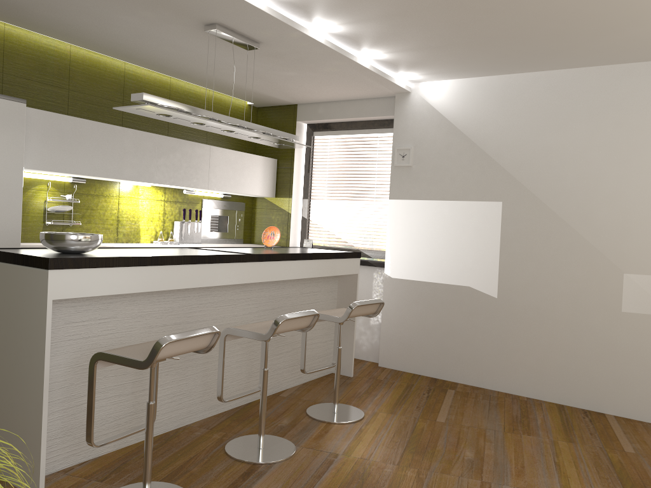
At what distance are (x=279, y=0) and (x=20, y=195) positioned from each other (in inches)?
85.1

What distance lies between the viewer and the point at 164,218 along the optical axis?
5.47 metres

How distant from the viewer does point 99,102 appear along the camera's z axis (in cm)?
480

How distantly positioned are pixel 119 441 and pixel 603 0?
378 cm

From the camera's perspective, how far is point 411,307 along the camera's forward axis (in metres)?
5.36

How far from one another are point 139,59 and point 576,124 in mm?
3666

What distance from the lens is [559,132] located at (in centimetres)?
465

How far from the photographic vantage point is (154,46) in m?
4.39

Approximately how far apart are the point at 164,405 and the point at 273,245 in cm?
166

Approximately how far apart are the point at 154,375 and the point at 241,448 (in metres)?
0.96

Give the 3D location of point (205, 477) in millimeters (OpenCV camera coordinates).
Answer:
(-630, 1228, 2962)

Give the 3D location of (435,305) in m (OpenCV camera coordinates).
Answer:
(1.02, 0.58, 5.23)

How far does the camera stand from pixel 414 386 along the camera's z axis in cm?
491

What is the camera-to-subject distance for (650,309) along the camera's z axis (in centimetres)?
429

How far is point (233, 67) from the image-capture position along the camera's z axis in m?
4.86

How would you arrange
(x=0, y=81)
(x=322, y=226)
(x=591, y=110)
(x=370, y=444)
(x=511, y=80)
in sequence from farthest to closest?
(x=322, y=226) > (x=511, y=80) > (x=591, y=110) > (x=0, y=81) > (x=370, y=444)

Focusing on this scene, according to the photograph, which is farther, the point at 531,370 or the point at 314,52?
the point at 531,370

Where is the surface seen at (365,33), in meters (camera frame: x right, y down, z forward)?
(0.29, -1.52, 4.07)

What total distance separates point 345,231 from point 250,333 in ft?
10.2

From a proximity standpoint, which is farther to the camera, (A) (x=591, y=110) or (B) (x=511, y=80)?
(B) (x=511, y=80)

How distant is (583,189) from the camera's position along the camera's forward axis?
4.55 meters

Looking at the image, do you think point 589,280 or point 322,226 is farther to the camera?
point 322,226

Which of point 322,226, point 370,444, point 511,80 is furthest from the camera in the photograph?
point 322,226
